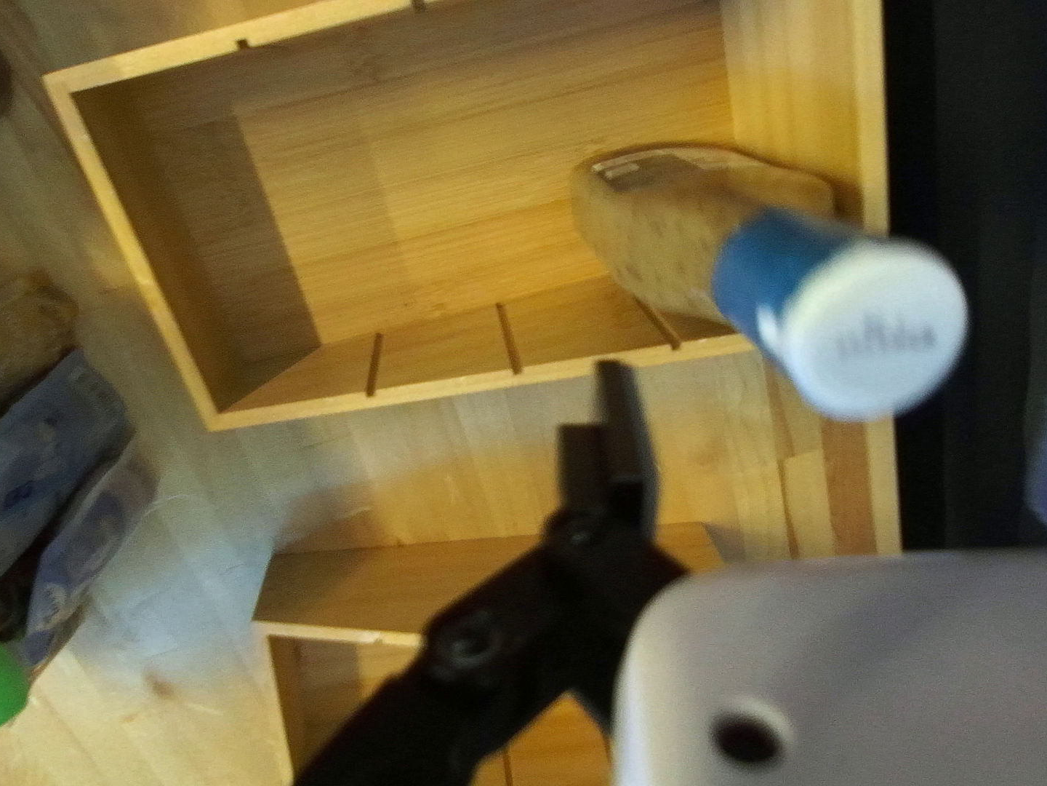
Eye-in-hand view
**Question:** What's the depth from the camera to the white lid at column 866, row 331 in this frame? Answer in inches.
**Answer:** 6.8 inches

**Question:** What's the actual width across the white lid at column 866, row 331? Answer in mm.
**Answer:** 43 millimetres

